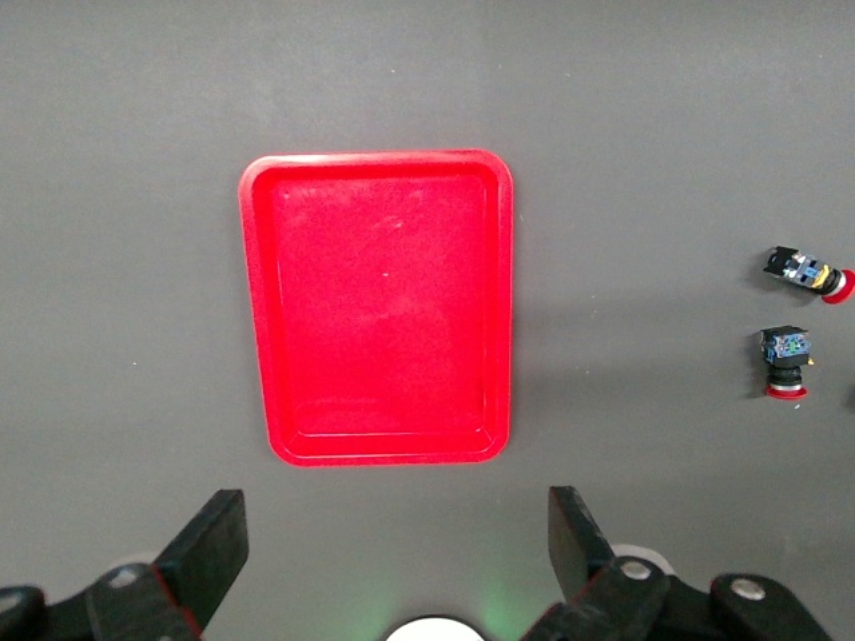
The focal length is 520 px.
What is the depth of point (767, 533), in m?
0.638
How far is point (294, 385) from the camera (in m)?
0.580
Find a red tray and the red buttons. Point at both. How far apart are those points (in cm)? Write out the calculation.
Red tray: pixel (380, 309), depth ≈ 55.7 cm
Red buttons: pixel (784, 359), depth ≈ 55.0 cm
Offset in the image plane ≈ 43.7 cm
Depth offset = 55.7 - 55.0 = 0.7 cm
Straight-line distance = √(offset in the image plane² + depth offset²) = √(43.7² + 0.7²) = 43.7 cm
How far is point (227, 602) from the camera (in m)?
0.658
